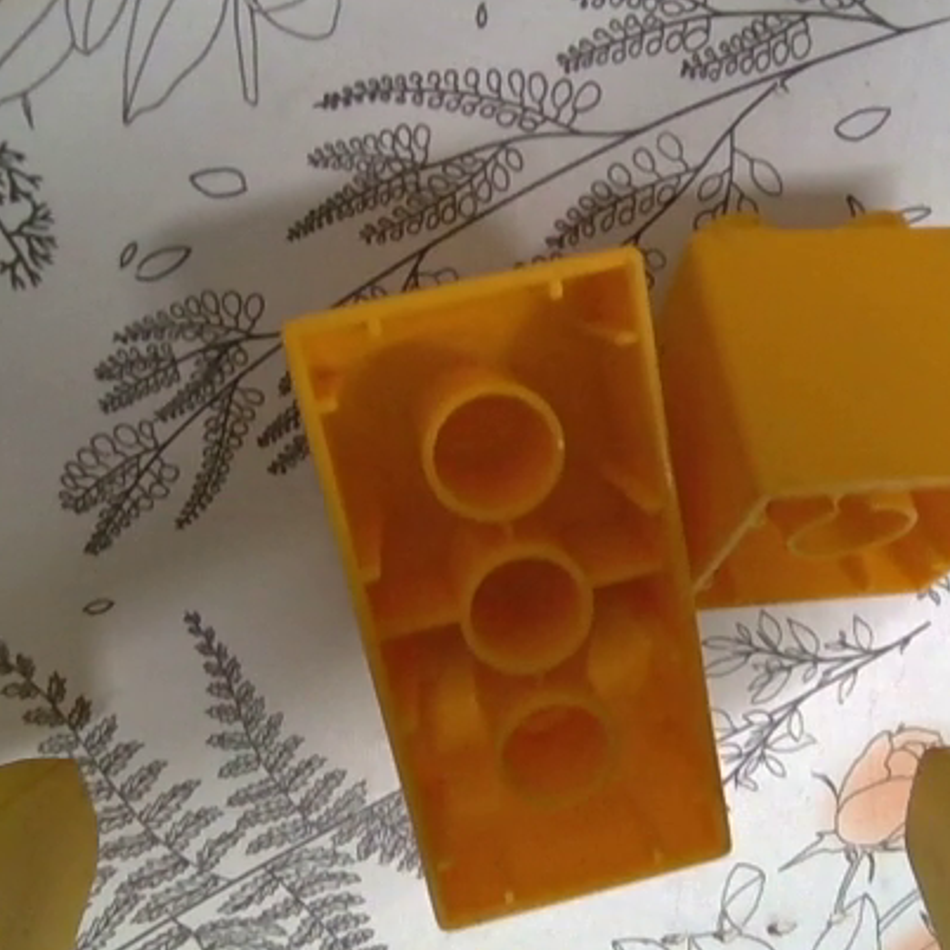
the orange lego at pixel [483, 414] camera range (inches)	3.5
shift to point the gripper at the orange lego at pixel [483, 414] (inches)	0.1 left, then 1.5 up
